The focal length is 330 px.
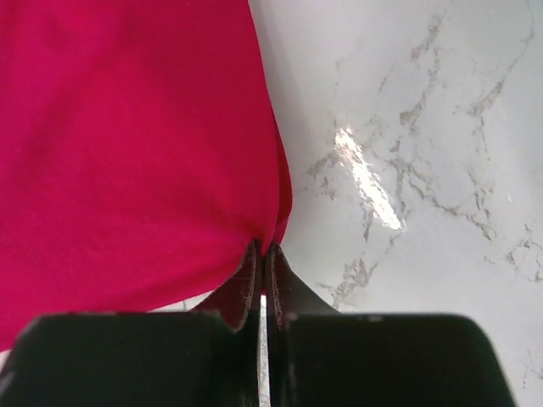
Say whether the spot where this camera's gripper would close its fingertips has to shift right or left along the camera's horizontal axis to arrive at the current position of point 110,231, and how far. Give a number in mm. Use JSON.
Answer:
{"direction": "left", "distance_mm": 70}

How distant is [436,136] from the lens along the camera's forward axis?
13.4 cm

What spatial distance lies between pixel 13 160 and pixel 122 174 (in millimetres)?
49

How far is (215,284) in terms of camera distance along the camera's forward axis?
0.505ft

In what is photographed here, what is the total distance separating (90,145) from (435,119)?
0.14 metres

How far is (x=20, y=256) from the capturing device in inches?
6.11

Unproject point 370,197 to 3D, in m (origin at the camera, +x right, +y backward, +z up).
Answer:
(0.043, -0.142, 0.003)

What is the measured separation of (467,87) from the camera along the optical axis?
0.13 metres

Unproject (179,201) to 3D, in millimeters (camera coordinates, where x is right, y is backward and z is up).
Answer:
(-39, -143, 1)

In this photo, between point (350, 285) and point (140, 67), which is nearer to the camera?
point (140, 67)

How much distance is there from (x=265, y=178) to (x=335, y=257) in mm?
49

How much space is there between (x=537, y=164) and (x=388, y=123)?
0.06 metres

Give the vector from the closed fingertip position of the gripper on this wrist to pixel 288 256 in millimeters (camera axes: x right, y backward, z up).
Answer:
(10, -3, -3)

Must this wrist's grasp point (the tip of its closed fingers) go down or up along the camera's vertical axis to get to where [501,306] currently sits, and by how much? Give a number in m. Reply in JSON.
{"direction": "down", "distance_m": 0.026}

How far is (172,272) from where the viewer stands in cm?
15.3

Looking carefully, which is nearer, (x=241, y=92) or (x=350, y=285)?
(x=241, y=92)

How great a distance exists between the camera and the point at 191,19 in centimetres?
12.5

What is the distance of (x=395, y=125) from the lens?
13.4 centimetres

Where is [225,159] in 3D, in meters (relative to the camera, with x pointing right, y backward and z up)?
(-0.018, -0.137, 0.018)

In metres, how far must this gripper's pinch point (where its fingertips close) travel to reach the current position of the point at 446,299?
0.09

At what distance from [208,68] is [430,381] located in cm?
12.7

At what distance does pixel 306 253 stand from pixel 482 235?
3.01 inches

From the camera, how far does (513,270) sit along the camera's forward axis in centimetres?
14.5

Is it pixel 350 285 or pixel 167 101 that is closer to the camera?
pixel 167 101

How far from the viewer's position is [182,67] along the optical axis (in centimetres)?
13.0
